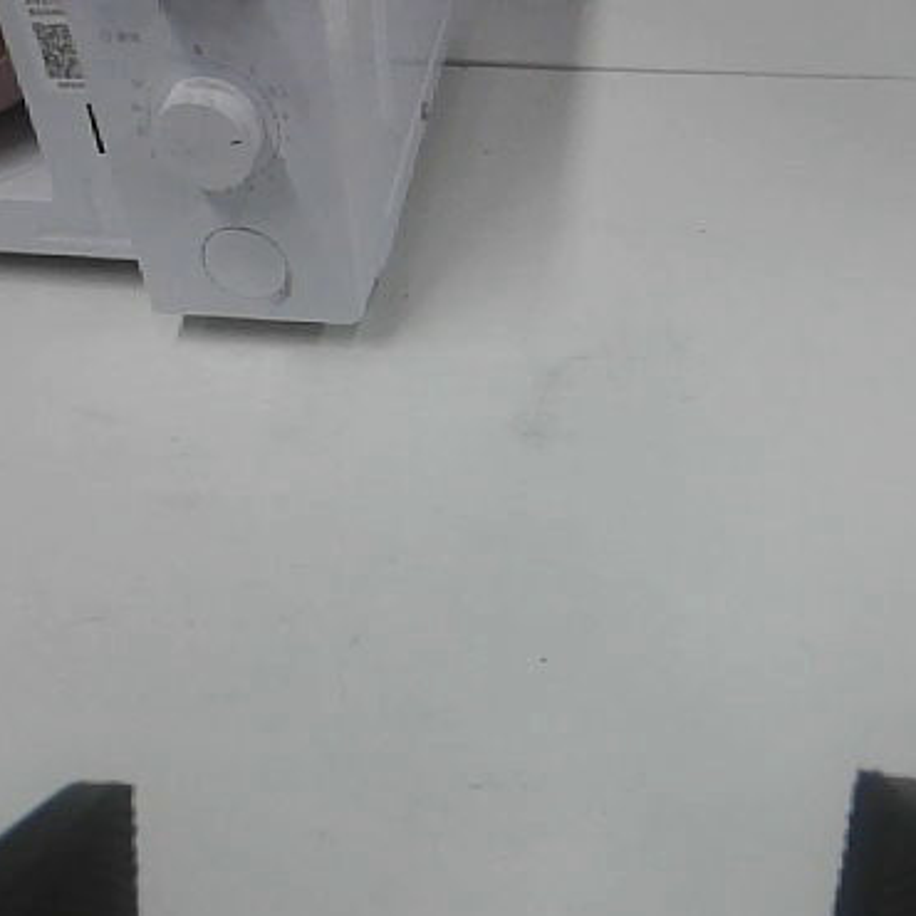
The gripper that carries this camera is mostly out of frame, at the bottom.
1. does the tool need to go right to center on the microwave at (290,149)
no
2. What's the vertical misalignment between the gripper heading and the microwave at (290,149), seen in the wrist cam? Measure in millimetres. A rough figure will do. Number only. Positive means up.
+46
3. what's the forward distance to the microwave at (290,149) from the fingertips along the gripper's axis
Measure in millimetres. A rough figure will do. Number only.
383
